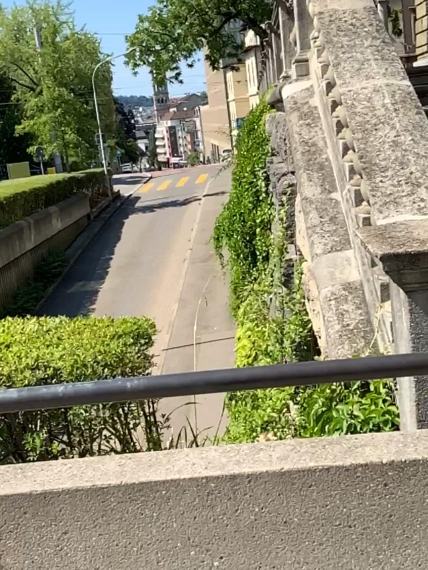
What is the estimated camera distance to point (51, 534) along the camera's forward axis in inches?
79.0

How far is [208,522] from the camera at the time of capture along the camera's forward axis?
1978 millimetres

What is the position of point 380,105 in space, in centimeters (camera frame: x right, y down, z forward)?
(74, -80, 375)

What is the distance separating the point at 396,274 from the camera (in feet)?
8.86

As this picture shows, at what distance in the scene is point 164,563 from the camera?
2004 millimetres

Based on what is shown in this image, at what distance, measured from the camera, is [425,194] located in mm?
3207

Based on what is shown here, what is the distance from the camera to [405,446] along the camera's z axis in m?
1.98

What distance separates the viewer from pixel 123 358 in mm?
3036

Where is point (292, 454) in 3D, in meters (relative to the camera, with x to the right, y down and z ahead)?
(0.18, 0.39, 1.98)

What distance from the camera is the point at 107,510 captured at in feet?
6.53

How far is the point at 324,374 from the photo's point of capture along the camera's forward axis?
1.54 meters

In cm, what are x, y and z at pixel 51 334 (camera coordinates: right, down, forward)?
(-57, 17, 305)
